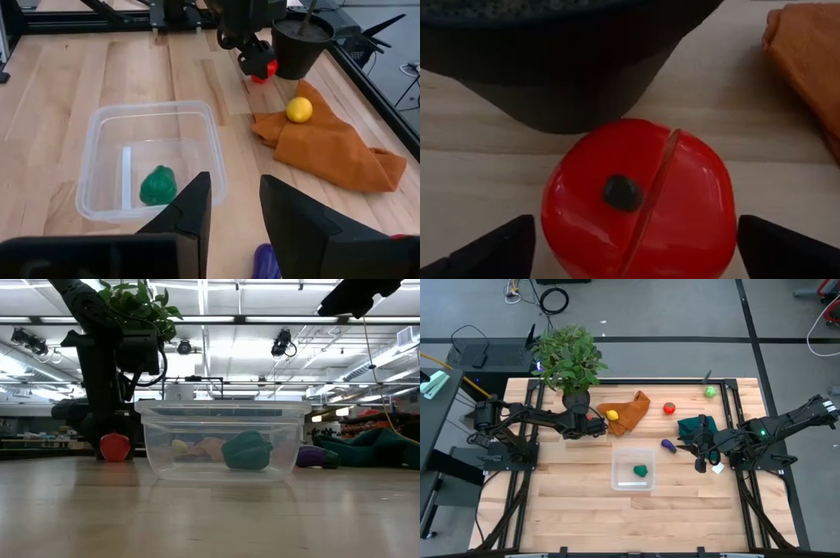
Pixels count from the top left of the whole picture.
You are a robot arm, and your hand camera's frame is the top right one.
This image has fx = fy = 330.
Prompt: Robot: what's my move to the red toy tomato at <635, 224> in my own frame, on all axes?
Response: Left by 0.3 cm, then up by 1.4 cm, then back by 2.0 cm

